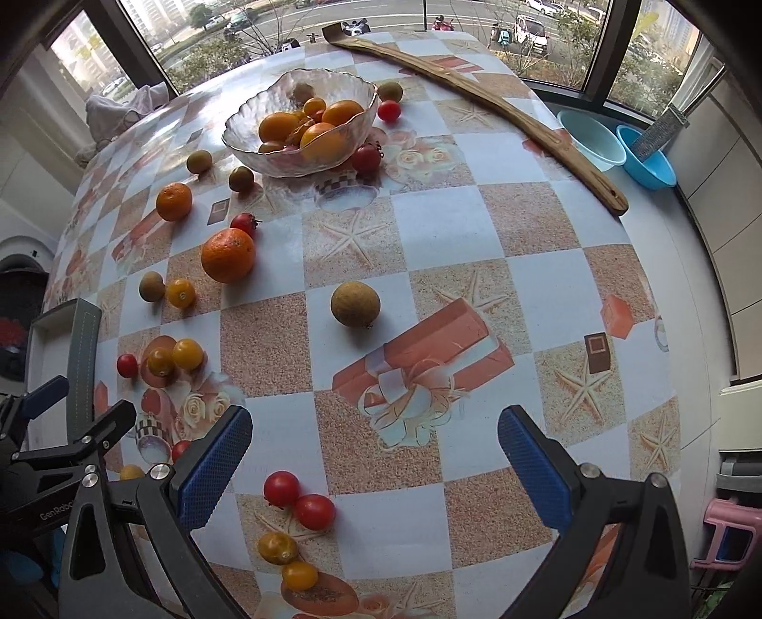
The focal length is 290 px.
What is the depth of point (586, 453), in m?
0.134
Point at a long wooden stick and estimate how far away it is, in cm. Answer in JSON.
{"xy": [487, 97], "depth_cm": 20.3}
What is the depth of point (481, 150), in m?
0.200
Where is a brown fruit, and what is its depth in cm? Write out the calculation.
Location: (355, 296)
Opposite edges: (332, 295), (378, 314)
Apparent size = sqrt((378 - 332)^2 + (314 - 295)^2) = 50 px
Real size: about 2.8 cm
Depth = focal length * real size / apparent size = 290 * 2.8 / 50 = 16.2 cm
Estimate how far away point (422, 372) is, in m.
0.161
